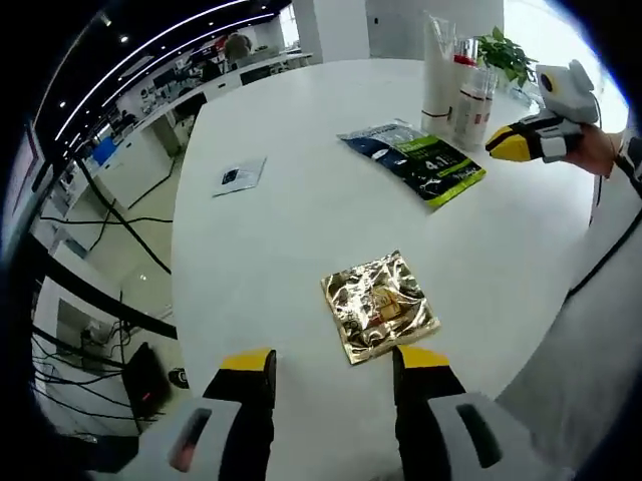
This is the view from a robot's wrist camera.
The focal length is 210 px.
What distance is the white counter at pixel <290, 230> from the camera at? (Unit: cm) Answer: That's 17.4 cm.
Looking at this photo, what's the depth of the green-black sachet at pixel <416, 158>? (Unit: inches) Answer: About 7.9 in from the camera.
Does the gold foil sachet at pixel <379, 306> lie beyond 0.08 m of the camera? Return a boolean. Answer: True
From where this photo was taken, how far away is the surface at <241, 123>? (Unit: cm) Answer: The surface at <241, 123> sits about 33.8 cm away.
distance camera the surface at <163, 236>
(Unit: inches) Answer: The surface at <163, 236> sits about 49.2 in away.
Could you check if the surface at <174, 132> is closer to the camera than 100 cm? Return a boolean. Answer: False
